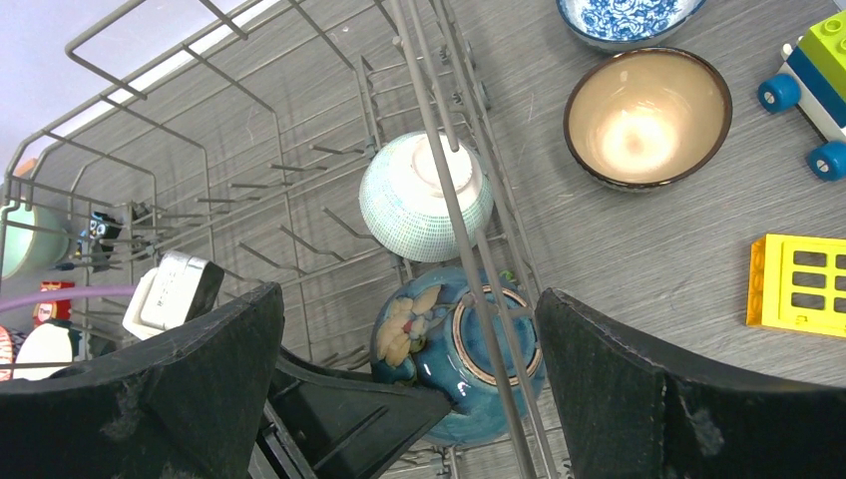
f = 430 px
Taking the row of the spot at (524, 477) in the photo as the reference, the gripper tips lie above it.
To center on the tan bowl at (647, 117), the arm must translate right.
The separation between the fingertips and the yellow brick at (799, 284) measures 29 cm.
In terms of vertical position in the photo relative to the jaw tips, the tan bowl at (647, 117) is further up.
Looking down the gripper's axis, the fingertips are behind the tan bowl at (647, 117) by 23 cm.
